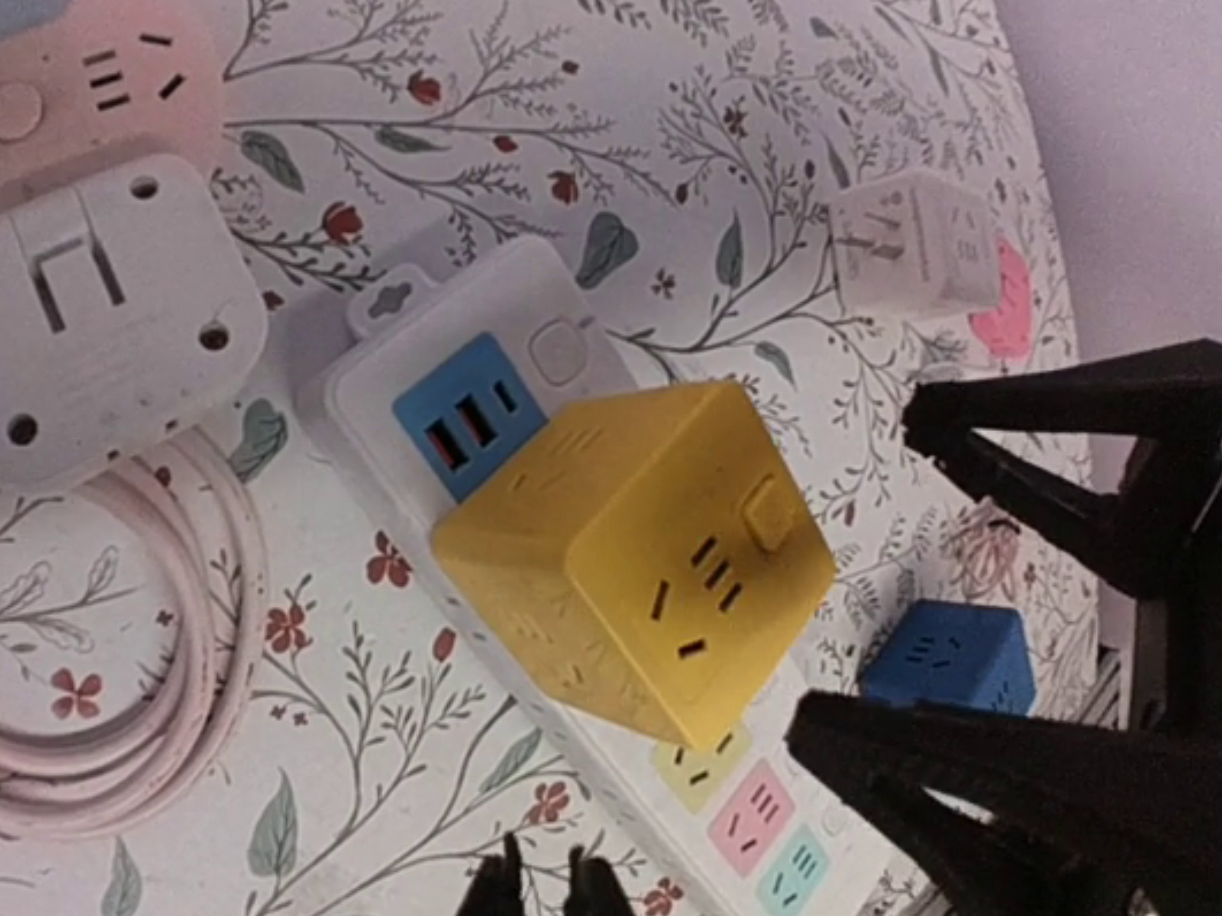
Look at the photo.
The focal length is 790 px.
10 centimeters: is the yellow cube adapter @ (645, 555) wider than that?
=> No.
